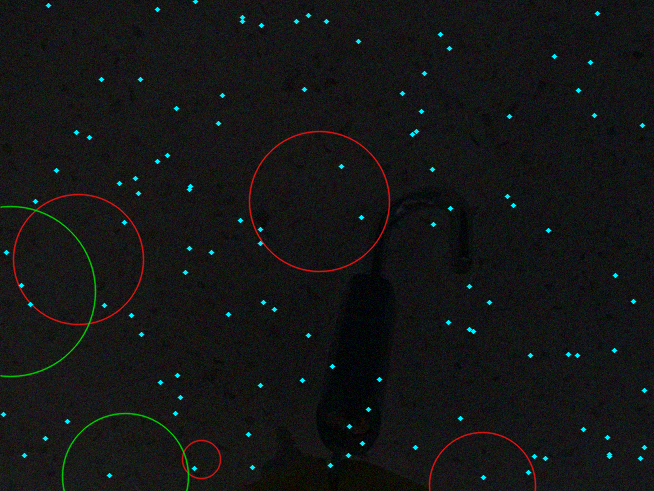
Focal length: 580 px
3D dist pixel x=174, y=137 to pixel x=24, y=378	6.3 cm
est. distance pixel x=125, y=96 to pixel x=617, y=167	12.0 cm
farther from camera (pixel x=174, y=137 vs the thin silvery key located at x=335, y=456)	pixel x=174, y=137
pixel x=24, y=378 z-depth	12.6 cm
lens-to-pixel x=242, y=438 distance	13.4 cm
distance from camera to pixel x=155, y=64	12.9 cm
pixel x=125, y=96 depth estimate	12.8 cm
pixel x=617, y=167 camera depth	14.6 cm
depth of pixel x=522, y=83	14.2 cm
